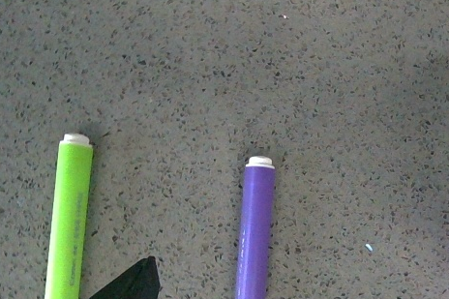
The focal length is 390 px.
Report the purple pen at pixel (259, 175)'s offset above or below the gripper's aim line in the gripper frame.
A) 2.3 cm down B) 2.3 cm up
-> A
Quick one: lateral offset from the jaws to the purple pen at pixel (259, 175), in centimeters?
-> 1.6 cm to the left
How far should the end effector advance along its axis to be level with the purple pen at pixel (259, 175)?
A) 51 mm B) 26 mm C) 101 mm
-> C
